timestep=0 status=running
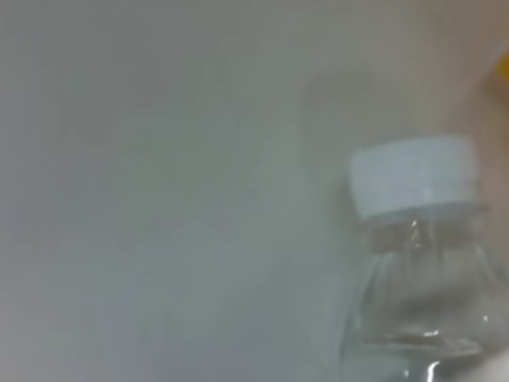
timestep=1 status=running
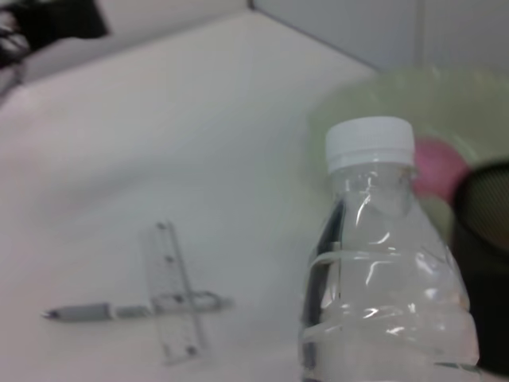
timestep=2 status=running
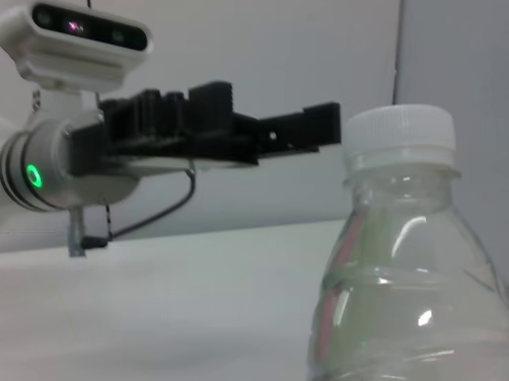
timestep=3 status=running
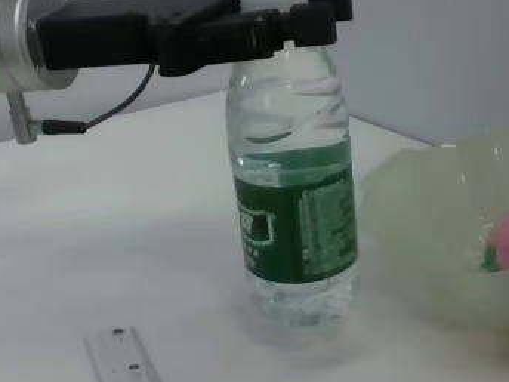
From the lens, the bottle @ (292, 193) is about 43.3 cm away.
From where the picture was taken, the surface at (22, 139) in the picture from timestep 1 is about 60.3 cm away.
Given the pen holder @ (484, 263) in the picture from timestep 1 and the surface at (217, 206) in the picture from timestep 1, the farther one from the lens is the surface at (217, 206) in the picture from timestep 1.
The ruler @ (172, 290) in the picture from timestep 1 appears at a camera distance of 38.2 cm.
